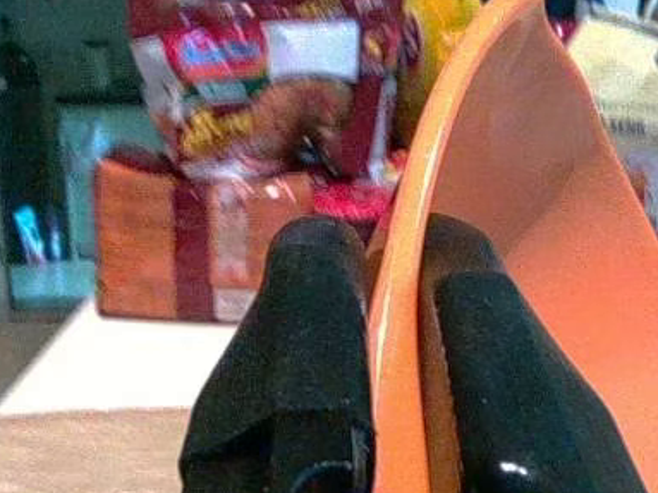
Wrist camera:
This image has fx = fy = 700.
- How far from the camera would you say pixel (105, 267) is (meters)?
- 0.520 meters.
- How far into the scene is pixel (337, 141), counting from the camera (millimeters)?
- 484 millimeters.
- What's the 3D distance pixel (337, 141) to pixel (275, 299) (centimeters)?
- 42.0 centimeters.
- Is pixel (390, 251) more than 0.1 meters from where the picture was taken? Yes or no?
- No.
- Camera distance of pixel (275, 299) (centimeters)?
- 7.2 centimeters.
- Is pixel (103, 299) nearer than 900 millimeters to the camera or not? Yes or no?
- Yes.
